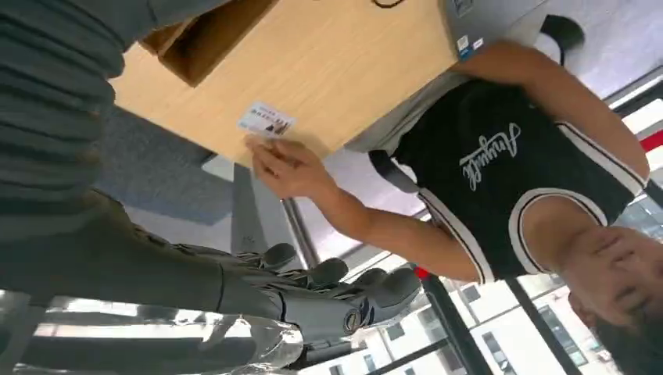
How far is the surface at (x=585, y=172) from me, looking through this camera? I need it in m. The camera is 0.693m from the surface at (x=585, y=172).
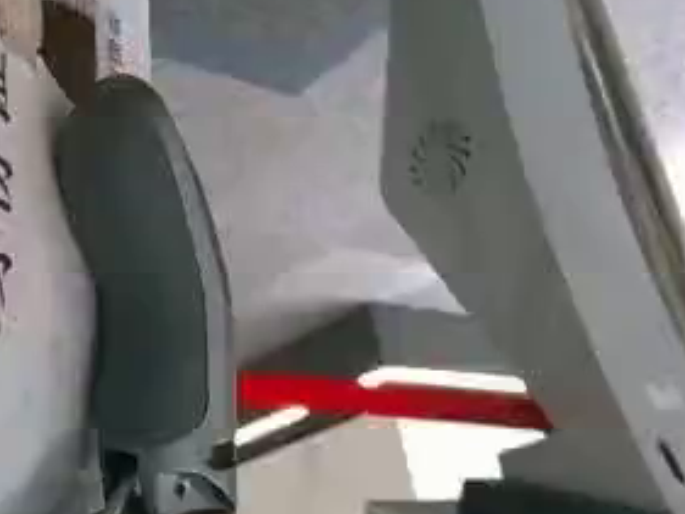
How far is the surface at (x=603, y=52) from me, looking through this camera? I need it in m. The camera is 1.743m from the surface at (x=603, y=52).
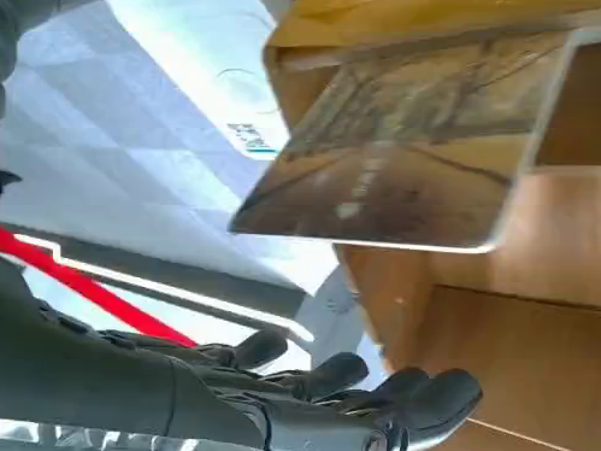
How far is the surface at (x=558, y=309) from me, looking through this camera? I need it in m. The camera is 0.188m from the surface at (x=558, y=309).
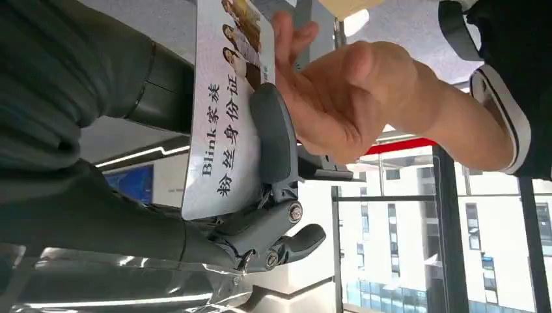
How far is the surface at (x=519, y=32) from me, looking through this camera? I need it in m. The camera is 0.603m from the surface at (x=519, y=32).
